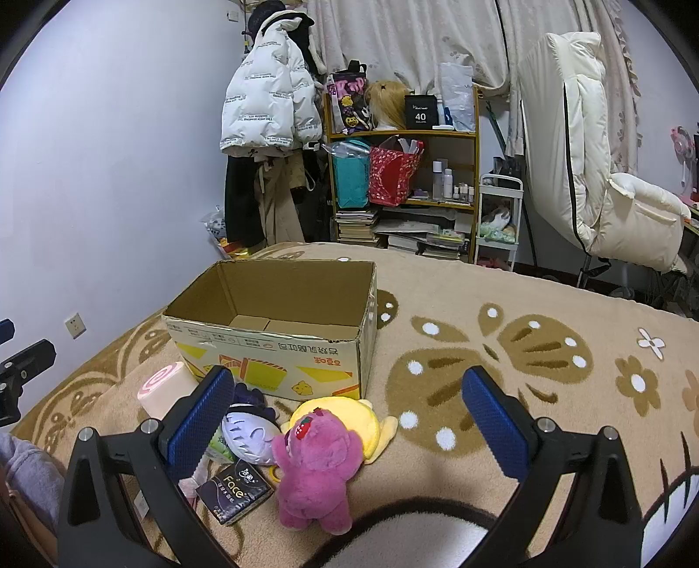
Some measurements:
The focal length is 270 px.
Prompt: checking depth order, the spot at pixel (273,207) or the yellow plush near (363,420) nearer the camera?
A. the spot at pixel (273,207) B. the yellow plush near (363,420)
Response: B

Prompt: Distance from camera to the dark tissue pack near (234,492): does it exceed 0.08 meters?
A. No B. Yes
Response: B

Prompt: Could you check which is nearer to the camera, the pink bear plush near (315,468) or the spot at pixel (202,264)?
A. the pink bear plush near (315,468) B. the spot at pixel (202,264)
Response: A

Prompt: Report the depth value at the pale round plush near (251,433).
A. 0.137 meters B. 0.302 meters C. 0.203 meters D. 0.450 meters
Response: C

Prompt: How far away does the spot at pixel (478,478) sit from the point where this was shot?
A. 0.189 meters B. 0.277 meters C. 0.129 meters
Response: A

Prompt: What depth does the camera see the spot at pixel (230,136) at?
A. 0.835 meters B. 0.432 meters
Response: A

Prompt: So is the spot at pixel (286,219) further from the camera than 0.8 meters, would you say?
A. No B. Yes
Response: B

